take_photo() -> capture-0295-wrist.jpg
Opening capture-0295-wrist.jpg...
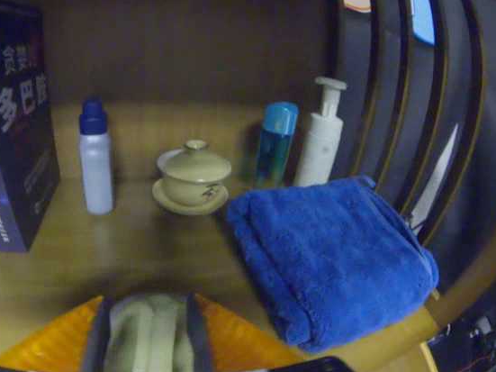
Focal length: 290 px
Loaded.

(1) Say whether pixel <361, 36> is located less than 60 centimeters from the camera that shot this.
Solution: yes
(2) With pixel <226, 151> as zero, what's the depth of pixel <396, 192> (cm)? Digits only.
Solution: -8.5
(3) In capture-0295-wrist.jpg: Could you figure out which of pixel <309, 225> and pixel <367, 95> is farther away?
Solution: pixel <367, 95>
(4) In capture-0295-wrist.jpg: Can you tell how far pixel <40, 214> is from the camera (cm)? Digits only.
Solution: 24.6
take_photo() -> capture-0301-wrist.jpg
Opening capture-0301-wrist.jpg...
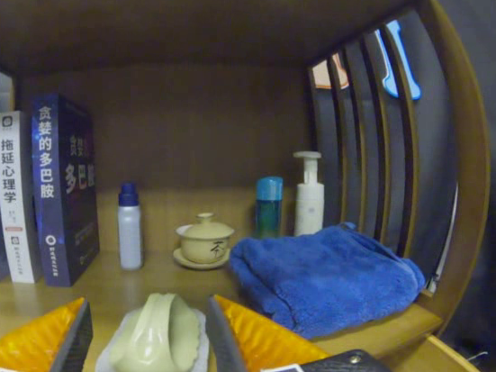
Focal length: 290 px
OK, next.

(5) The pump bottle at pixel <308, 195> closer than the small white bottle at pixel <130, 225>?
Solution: no
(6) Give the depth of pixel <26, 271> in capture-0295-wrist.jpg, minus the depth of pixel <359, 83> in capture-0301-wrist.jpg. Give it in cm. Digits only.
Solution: -21.3
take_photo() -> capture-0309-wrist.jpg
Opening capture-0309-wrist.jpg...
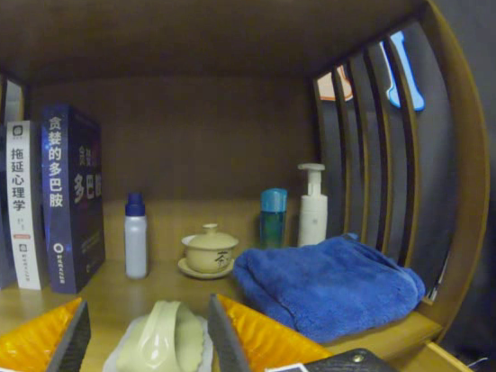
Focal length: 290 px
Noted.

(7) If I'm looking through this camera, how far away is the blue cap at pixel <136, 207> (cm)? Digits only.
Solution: 37.9
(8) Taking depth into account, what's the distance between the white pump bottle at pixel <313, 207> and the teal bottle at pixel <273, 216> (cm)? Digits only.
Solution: 7.3
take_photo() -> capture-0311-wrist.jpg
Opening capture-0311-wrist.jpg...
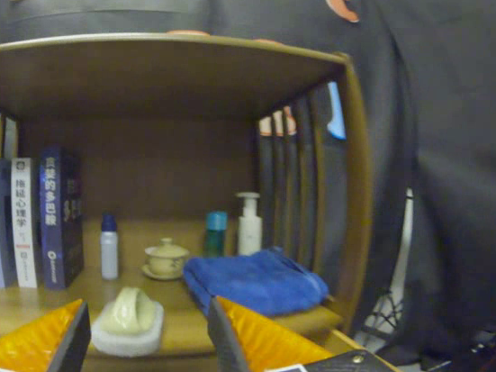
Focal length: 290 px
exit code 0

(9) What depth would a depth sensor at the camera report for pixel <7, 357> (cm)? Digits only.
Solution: 5.9
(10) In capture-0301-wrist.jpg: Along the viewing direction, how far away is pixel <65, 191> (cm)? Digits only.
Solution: 28.9
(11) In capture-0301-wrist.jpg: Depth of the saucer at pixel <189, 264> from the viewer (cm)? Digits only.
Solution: 37.9
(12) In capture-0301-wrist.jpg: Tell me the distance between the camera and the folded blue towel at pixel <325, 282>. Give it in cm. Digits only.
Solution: 23.1
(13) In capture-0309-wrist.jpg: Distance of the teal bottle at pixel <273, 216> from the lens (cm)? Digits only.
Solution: 44.6
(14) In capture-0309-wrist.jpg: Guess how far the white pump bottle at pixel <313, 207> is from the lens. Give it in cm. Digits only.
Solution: 47.1
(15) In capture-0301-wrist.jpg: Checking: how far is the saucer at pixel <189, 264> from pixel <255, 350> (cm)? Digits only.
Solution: 29.9
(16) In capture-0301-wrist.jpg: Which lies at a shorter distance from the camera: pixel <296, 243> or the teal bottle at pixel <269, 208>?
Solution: pixel <296, 243>
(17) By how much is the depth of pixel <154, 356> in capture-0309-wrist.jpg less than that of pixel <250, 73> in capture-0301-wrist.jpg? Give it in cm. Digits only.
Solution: 36.0
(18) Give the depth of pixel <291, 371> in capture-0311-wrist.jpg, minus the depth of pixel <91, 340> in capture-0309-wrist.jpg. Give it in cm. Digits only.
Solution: -11.7
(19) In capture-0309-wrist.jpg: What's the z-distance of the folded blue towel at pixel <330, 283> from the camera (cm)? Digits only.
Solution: 24.8
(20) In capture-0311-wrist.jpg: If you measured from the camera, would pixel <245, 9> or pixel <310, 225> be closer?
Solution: pixel <310, 225>
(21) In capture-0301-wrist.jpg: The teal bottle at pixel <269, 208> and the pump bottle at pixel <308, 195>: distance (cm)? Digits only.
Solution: 7.3
